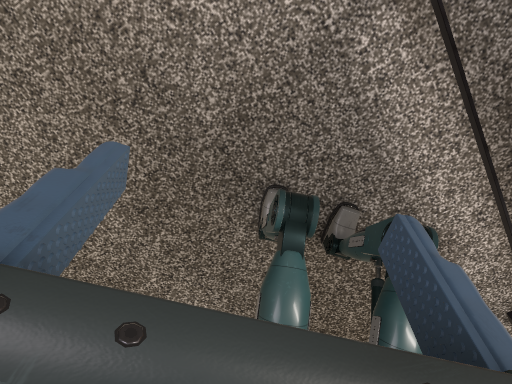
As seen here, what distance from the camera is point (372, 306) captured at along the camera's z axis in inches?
36.45

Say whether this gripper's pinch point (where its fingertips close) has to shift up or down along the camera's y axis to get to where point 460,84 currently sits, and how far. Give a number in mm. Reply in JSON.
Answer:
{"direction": "up", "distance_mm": 273}

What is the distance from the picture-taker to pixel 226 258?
4.721ft

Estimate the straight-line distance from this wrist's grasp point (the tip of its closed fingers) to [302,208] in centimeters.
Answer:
67.6

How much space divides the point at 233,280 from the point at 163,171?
1.756 ft

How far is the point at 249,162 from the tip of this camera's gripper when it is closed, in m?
1.099

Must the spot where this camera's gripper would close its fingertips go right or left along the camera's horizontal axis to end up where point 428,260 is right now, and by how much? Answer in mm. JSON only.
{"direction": "right", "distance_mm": 57}

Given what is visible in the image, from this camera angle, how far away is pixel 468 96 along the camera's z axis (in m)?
0.910

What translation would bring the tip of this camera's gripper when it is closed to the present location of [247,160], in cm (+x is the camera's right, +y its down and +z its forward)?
(-3.1, -11.1, 109.1)

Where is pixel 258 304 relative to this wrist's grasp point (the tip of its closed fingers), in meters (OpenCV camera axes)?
(0.003, 0.235, 0.623)

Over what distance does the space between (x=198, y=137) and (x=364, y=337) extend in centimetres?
113.8

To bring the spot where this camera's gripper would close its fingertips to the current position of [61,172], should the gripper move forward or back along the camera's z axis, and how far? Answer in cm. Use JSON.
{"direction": "back", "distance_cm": 4.0}

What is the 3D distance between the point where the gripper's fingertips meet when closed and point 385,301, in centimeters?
76.7

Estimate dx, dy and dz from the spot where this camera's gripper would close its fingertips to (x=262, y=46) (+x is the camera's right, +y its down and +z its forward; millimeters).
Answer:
(17, -431, 922)

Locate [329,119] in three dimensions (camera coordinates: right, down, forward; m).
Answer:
(0.235, -0.232, 1.170)

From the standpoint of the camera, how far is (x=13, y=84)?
1.147m

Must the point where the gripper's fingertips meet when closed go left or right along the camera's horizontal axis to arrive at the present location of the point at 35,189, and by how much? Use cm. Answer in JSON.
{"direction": "left", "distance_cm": 6.4}

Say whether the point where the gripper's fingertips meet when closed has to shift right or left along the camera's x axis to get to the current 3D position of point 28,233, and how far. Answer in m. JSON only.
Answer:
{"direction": "left", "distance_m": 0.057}

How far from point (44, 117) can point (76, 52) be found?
251 mm

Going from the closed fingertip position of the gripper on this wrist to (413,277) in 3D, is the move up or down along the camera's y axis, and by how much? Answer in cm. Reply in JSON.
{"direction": "down", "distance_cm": 2.7}
